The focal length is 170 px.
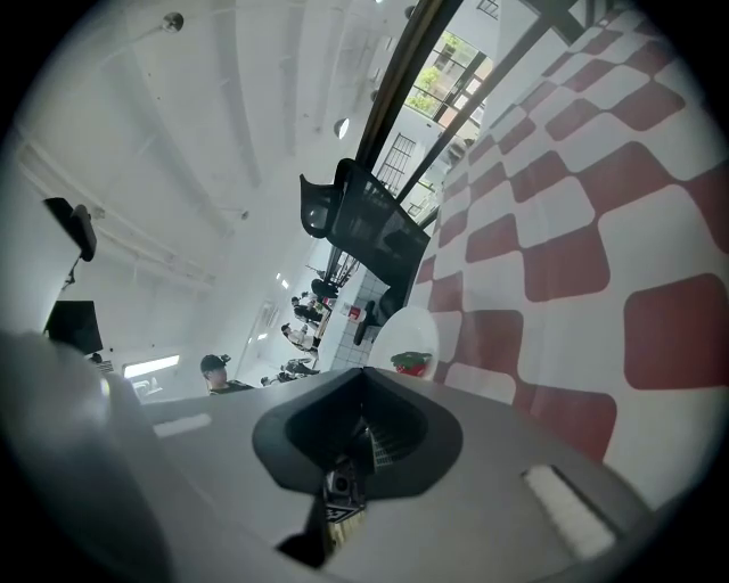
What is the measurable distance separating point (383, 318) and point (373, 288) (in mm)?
344

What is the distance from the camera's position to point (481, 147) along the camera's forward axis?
0.311m

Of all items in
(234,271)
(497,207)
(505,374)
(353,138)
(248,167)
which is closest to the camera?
(505,374)

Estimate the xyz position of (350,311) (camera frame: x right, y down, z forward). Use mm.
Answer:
(-83, 129, 932)

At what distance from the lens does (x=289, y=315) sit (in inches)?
198.56

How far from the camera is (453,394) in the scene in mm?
68

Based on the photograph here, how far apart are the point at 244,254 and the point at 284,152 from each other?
2749 mm

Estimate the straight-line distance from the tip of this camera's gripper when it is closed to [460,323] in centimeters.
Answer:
18.5

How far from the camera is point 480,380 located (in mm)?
157

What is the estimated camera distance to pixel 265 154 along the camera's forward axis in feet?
9.833

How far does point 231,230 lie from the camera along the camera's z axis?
3206 millimetres

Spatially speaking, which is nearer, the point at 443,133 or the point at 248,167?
the point at 443,133

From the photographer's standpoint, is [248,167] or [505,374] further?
[248,167]

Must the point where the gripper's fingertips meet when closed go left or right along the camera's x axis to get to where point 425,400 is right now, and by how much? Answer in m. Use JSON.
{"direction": "right", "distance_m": 0.034}

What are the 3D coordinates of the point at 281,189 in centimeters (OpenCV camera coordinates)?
(-221.1, -260.4, 396.4)

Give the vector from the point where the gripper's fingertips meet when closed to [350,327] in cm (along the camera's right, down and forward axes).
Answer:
(-8.1, 17.7, 87.6)

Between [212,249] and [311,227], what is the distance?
3.634 meters

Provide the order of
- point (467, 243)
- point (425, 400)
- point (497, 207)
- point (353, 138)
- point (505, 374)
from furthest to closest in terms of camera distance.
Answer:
point (353, 138) > point (467, 243) > point (497, 207) > point (505, 374) > point (425, 400)

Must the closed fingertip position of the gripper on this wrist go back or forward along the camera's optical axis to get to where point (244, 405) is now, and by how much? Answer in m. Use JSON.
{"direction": "back", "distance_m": 0.052}

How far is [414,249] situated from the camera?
68.1cm

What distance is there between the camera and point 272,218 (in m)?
4.113

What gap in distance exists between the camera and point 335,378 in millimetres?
87

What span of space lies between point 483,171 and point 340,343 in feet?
3.202

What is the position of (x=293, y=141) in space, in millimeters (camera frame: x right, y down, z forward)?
(-1821, -3694, 3411)

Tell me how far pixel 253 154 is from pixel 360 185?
13.171 ft

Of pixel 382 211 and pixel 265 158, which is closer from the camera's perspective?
pixel 382 211
